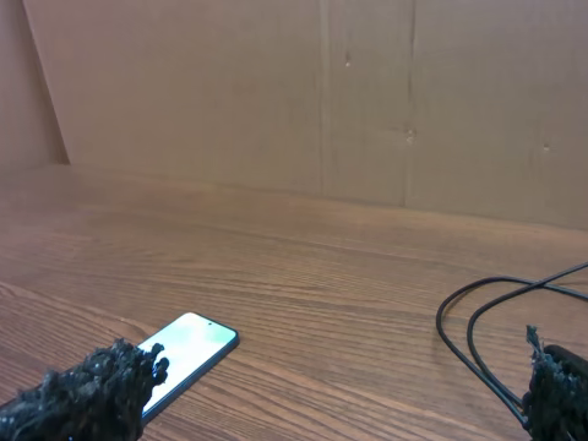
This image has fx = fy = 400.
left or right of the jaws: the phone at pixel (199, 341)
Measured against the claw, the phone at pixel (199, 341) lies left.
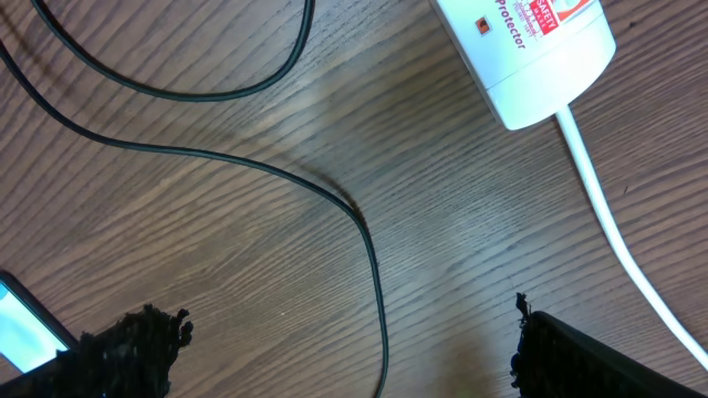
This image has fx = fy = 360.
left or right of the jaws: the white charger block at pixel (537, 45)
Measured against the claw, the white charger block at pixel (537, 45) lies right.
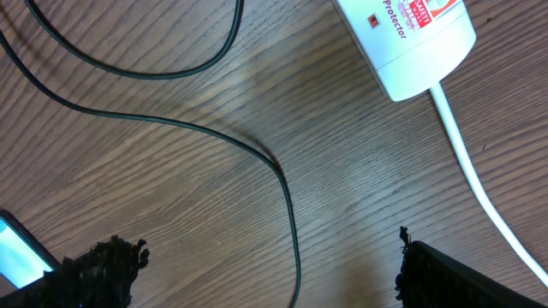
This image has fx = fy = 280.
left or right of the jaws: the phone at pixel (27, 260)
Measured against the claw, the phone at pixel (27, 260) lies left.
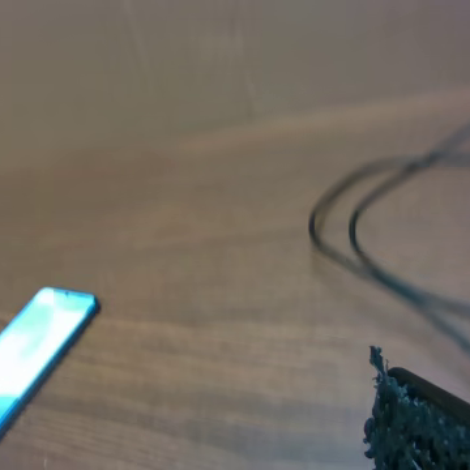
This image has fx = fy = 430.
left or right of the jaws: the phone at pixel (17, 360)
Measured against the claw, the phone at pixel (17, 360) lies left.
